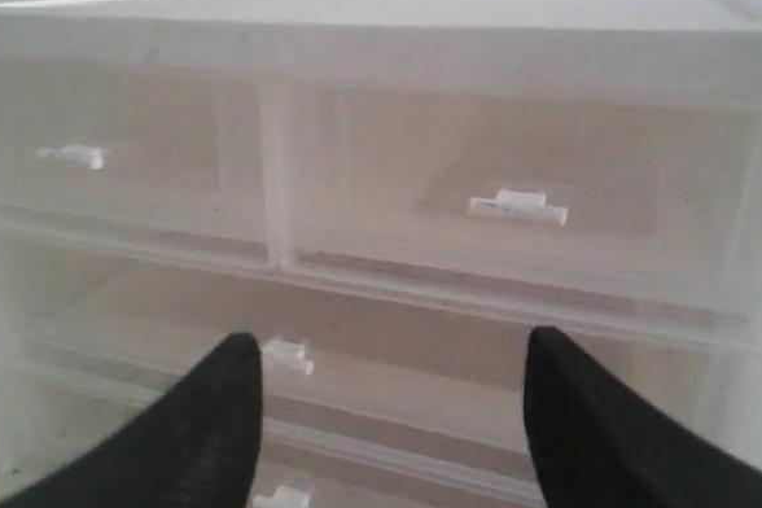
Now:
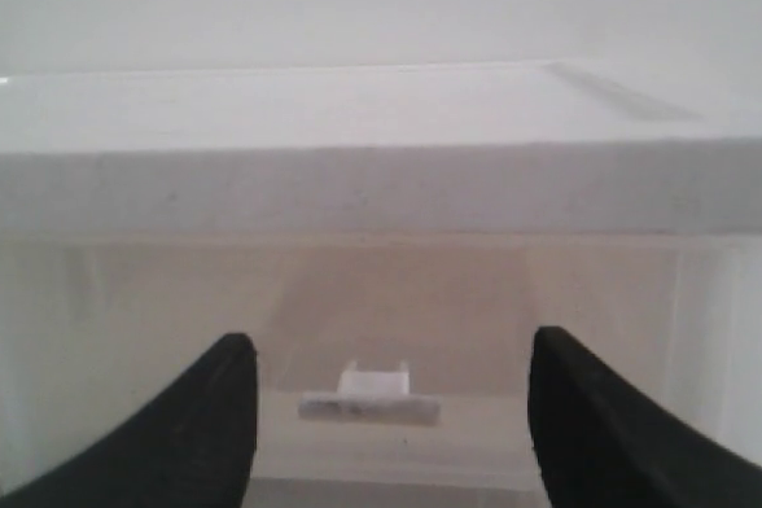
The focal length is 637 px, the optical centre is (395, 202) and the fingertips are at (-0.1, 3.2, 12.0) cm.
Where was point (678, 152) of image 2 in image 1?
out of view
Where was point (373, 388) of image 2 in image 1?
[520, 200]
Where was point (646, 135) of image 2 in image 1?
[742, 27]
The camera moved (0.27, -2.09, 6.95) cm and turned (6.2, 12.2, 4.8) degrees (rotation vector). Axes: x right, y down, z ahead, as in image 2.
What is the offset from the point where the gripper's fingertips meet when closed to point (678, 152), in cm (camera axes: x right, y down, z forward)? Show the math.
Same point in image 1: out of view, so can't triangulate
Estimated depth ≈ 12.0 cm
Right of the camera = (x − centre x) × depth / focal length = (678 − 395) × 12.0 / 637 = 5.3 cm
Down from the camera = (y − centre y) × depth / focal length = (152 − 202) × 12.0 / 637 = -0.9 cm
Offset = (right, down, depth) − fingertips = (5.3, -0.9, 12.0) − (-0.1, 3.2, 12.0) = (5.4, -4.1, 0.0) cm
Between the fingers? no
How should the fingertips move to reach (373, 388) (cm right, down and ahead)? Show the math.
Same point in image 1: (520, 200)
Lens distortion: small
With the camera's turn undone = (520, 200) rotated by (-6.2, -12.2, -4.8) degrees = (385, 264)
Disparity in y = 264 − 388 = -124 px
Pixels from centre = 264 − 202 = 62 px
Depth = (focal length × move down − pixels from centre × move ahead) / disparity = (637 × (-2.09) − 62 × 6.95) / (-124) = (-1331.33 − 430.9) / (-124) = -1762.23 / (-124) = 14.2 cm
Right of the camera = (x − centre x) × depth / focal length = (373 − 395) × 14.2 / 637 = -0.5 cm
Down from the camera = (y − centre y) × depth / focal length = (388 − 202) × 14.2 / 637 = 4.1 cm
Offset = (right, down, depth) − fingertips = (-0.5, 4.1, 14.2) − (-0.1, 3.2, 12.0) = (-0.4, 0.9, 2.2) cm
Between the fingers? no
